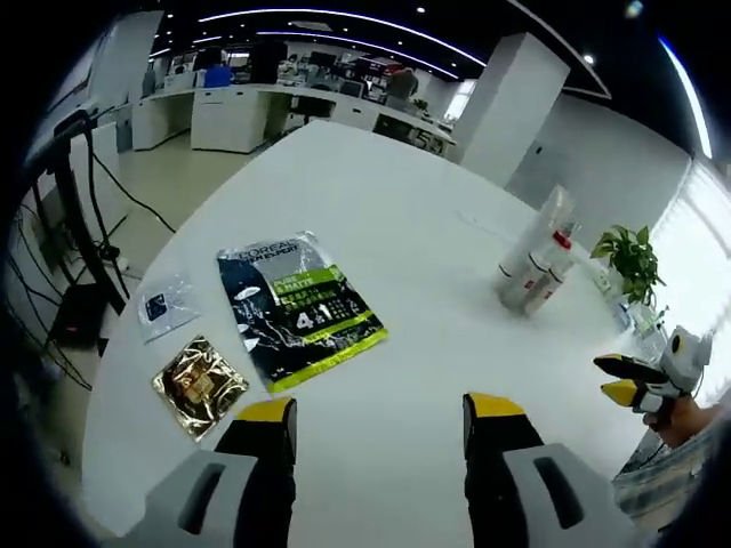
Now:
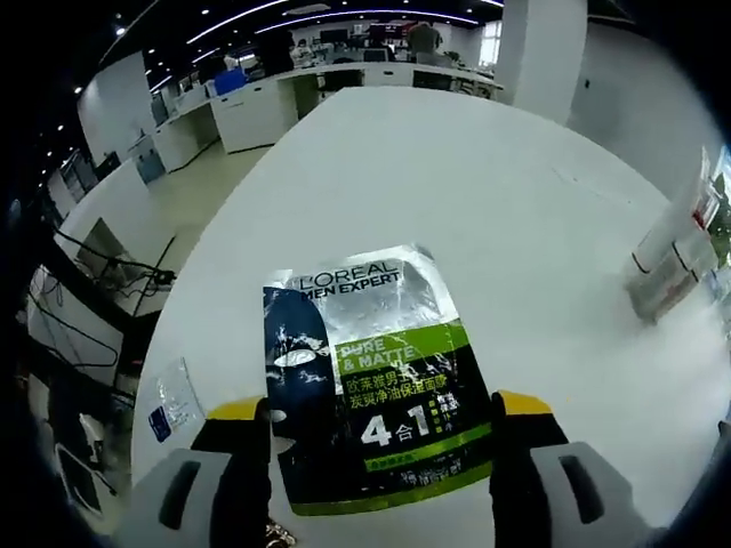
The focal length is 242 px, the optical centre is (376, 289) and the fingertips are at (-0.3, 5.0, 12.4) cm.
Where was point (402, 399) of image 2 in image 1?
[313, 303]
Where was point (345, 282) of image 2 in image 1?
[267, 253]
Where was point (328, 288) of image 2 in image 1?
[257, 256]
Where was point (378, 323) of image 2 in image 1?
[291, 269]
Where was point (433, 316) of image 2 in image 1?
[322, 265]
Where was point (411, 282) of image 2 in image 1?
[305, 250]
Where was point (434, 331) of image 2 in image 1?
[323, 271]
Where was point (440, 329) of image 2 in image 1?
[326, 270]
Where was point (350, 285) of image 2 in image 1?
[270, 254]
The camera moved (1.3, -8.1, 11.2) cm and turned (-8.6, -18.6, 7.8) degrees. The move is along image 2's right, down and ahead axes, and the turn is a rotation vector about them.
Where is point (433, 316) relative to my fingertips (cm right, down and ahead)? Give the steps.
Match in image 1: (322, 265)
Lens distortion: small
With the camera's turn undone = (322, 265) rotated by (8.6, 18.6, -7.8) degrees = (396, 230)
Disparity in y = 230 - 316 = -86 px
Pixels from centre = 230 - 289 = -59 px
Depth = (focal length * move down - pixels from centre * move ahead) / disparity = (242 * (-8.1) - (-59) * 11.2) / (-86) = (-1960.2 - (-660.8)) / (-86) = -1299.4 / (-86) = 15.1 cm
Right of the camera ≈ 3.7 cm
Down from the camera ≈ 1.8 cm
Offset = (right, down, depth) - fingertips = (3.7, 1.8, 15.1) - (-0.3, 5.0, 12.4) = (4.0, -3.2, 2.7) cm
Between the fingers? no
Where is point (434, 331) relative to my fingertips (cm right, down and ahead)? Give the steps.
Match in image 1: (323, 271)
Lens distortion: small
With the camera's turn undone = (323, 271) rotated by (8.6, 18.6, -7.8) degrees = (398, 236)
Disparity in y = 236 - 331 = -95 px
Pixels from centre = 236 - 289 = -53 px
Depth = (focal length * move down - pixels from centre * move ahead) / disparity = (242 * (-8.1) - (-53) * 11.2) / (-95) = (-1960.2 - (-593.6)) / (-95) = -1366.6 / (-95) = 14.4 cm
Right of the camera ≈ 3.6 cm
Down from the camera ≈ 2.6 cm
Offset = (right, down, depth) - fingertips = (3.6, 2.6, 14.4) - (-0.3, 5.0, 12.4) = (3.9, -2.4, 2.0) cm
Between the fingers? no
